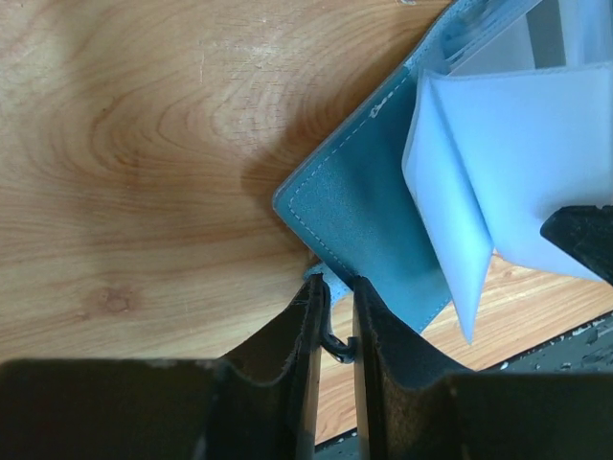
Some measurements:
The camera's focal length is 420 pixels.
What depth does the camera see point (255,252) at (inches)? About 5.6in from the camera.
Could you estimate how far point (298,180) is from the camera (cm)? That's 12.2cm.
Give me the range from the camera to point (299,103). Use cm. Around 12.4cm.
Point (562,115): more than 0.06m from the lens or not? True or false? true
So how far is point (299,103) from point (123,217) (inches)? It's about 2.3in.
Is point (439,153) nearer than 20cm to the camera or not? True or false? true
